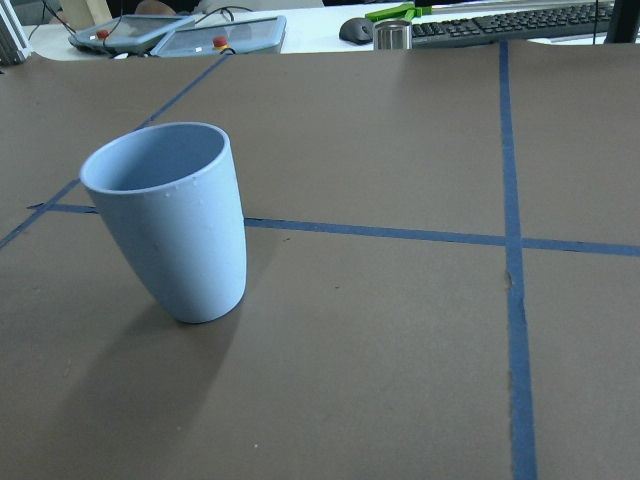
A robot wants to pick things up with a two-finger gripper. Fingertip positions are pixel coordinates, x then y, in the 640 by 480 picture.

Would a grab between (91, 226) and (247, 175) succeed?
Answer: Yes

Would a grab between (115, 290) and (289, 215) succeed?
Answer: No

